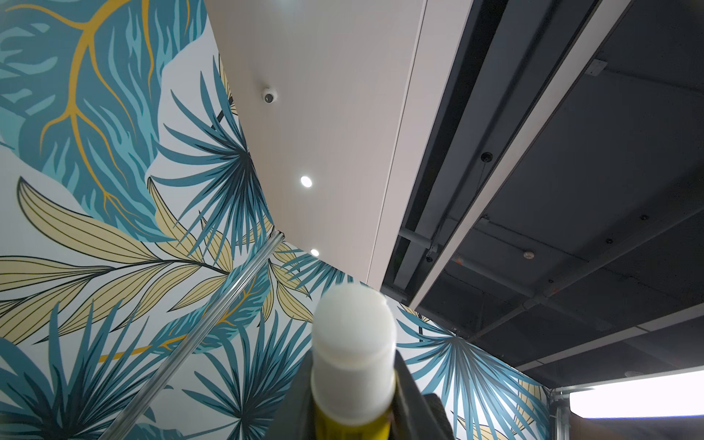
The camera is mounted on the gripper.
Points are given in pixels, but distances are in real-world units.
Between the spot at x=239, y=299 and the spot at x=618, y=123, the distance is 279.5 centimeters.
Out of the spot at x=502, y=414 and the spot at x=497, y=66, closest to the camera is the spot at x=502, y=414.
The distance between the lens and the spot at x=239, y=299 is 84.8 centimeters.
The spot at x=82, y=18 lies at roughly 32.9 centimeters from the camera.
